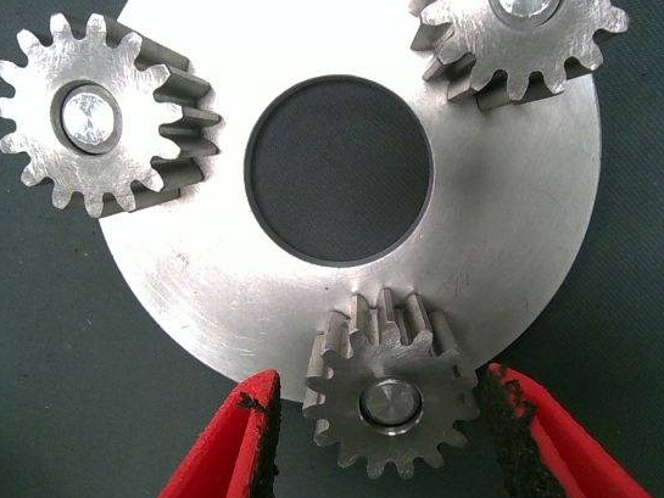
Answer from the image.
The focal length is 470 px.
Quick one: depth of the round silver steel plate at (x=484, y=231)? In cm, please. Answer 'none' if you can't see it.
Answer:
12.6
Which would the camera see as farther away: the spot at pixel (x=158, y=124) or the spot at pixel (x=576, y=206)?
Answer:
spot at pixel (x=576, y=206)
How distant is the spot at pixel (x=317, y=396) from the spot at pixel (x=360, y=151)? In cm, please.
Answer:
6.5
